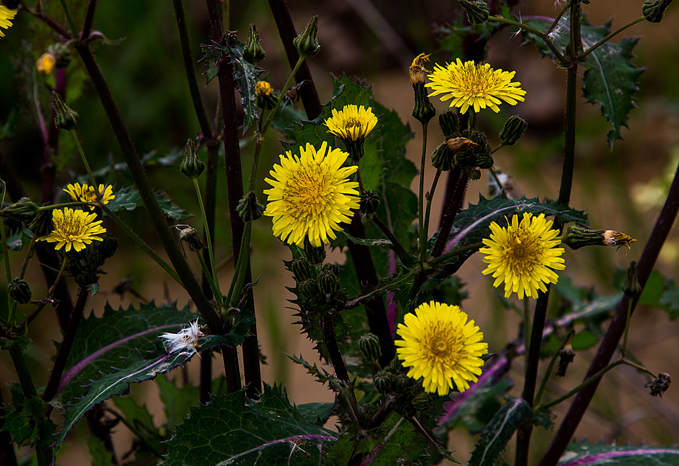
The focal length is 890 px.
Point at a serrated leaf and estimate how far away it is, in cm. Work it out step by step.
Position in the image: (600, 70)
Edge pixels: (563, 21), (630, 109)
Span in pixels = √((630 − 563)² + (109 − 21)²) = 111 px
Real span ≈ 3.4 cm
Depth = focal length × real span ÷ span in pixels = 890 × 3.4 ÷ 111 = 27.3 cm
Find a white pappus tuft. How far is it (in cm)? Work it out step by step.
Position in the image: (183, 339)
Edge pixels: (164, 346), (202, 332)
Span in pixels = √((202 − 164)² + (346 − 332)²) = 40 px
Real span ≈ 1.0 cm
Depth = focal length × real span ÷ span in pixels = 890 × 1.0 ÷ 40 = 22.2 cm
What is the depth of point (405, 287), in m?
0.239
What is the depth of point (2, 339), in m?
0.233
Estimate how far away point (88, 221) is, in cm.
23.6
